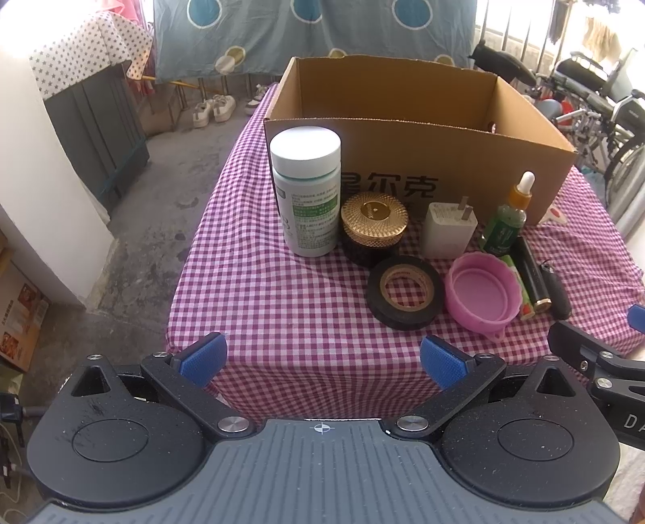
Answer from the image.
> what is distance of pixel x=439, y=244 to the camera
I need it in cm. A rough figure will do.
Depth: 25 cm.
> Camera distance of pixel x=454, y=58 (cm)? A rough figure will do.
It's 122 cm away.
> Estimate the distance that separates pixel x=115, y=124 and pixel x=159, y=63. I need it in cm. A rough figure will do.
About 70 cm, straight-line.
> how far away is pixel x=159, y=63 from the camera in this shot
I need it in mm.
Approximately 1221 mm.
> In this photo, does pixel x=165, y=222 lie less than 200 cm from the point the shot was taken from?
Yes.
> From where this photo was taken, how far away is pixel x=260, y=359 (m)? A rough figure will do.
Looks like 0.21 m.
